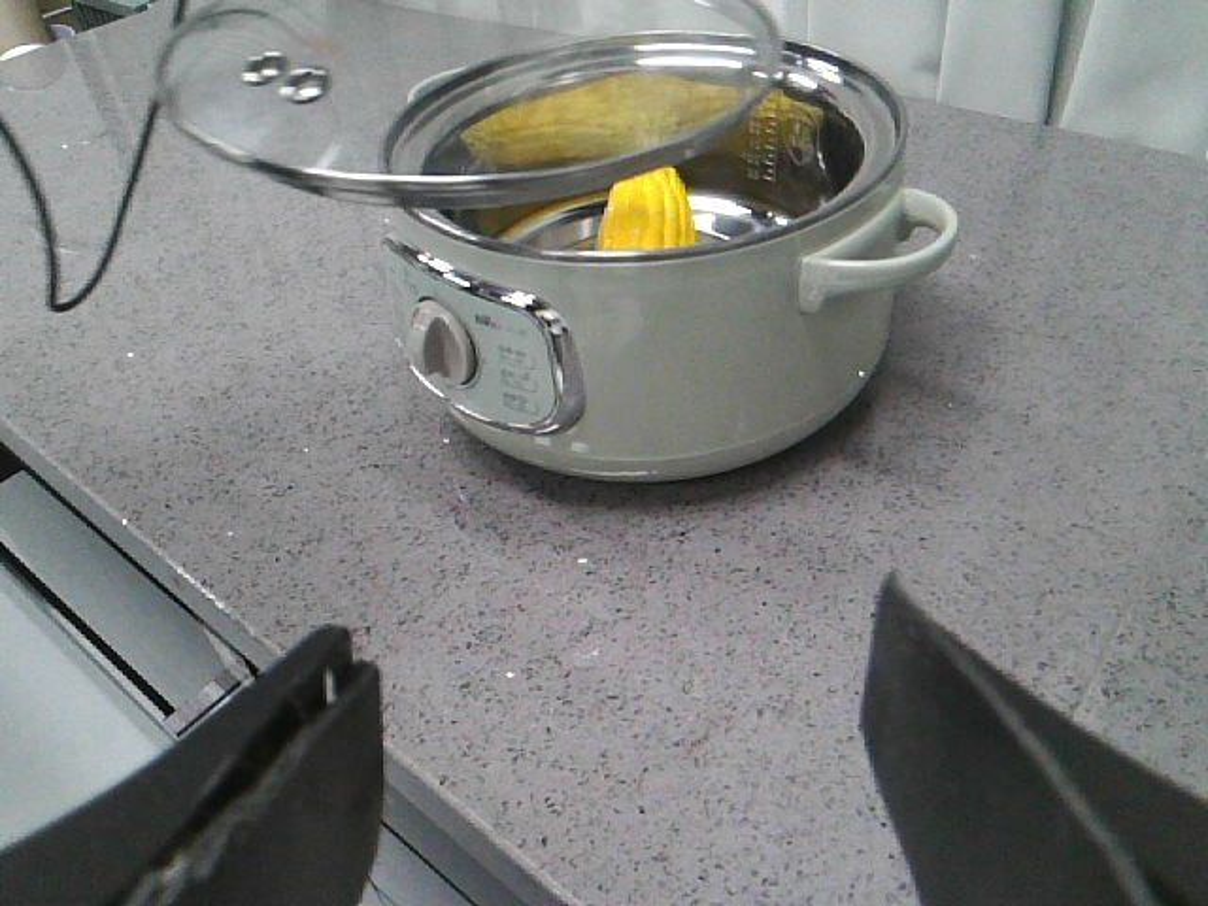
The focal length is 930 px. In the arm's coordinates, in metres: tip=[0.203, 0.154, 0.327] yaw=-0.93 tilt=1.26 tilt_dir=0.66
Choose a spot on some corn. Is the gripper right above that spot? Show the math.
Corn: pixel (648, 216)
Going straight down, the gripper lands: below the image
Error right in the image ≈ 0.012 m
Error up in the image ≈ 0.357 m
Image right, in the arm's axes = (cos(yaw), sin(yaw)) = (cos(-0.93), sin(-0.93)) = (0.598, -0.802)
Image up, in the arm's axes = (-sin(yaw), cos(yaw)) = (0.802, 0.598)
Move = error right · image right + error up · image up = 0.012 · (0.598, -0.802) + 0.357 · (0.802, 0.598) = (0.293, 0.204) m
Goal = tip + move = (0.203, 0.154) + (0.293, 0.204) = (0.496, 0.358) m
Distance to move = √(0.293² + 0.204²) = 0.357 m
Lined up (within 0.02 m)? 0.357 ≥ 0.02, so no
